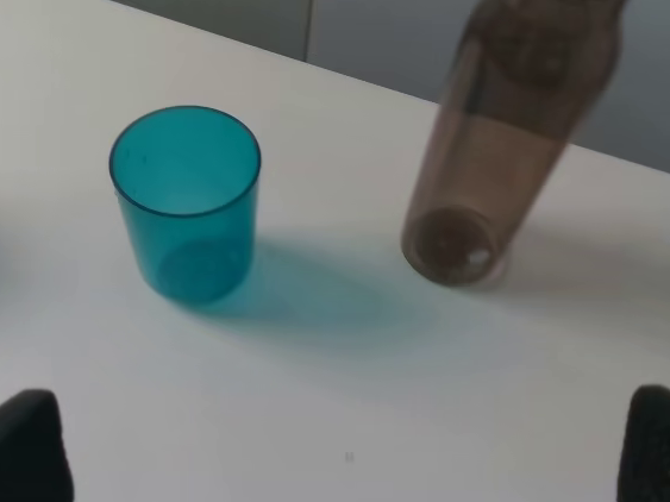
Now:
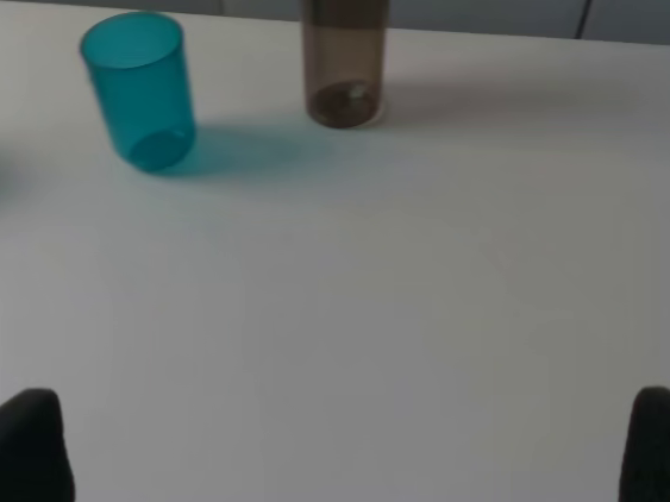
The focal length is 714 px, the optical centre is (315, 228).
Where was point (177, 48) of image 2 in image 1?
[250, 185]
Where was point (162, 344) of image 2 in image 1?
out of view
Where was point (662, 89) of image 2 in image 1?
out of view
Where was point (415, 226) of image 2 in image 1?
[524, 477]
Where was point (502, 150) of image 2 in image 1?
[651, 367]
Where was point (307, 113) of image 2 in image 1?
[401, 246]
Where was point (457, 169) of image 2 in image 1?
[588, 387]
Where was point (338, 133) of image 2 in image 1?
[435, 289]
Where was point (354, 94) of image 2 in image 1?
[470, 253]
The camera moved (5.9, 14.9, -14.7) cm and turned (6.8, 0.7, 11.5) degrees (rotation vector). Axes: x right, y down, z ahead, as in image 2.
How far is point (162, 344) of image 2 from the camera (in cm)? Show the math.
Same point in image 1: out of view, so can't triangulate
Estimated depth ≈ 44.2 cm
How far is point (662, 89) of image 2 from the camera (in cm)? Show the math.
Same point in image 1: out of view, so can't triangulate
Estimated depth ≈ 59.8 cm
